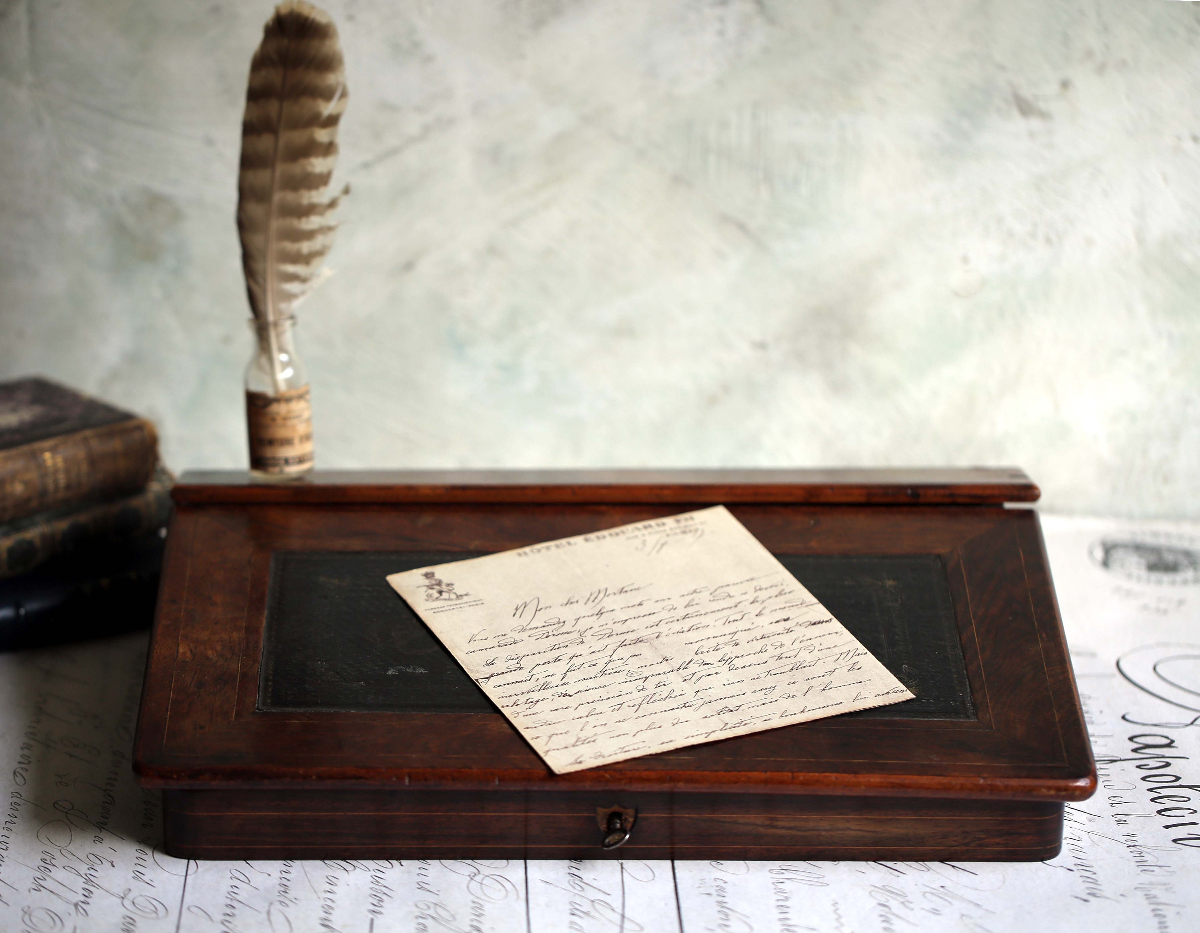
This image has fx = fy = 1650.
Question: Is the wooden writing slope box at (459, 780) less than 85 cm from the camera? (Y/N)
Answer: Y

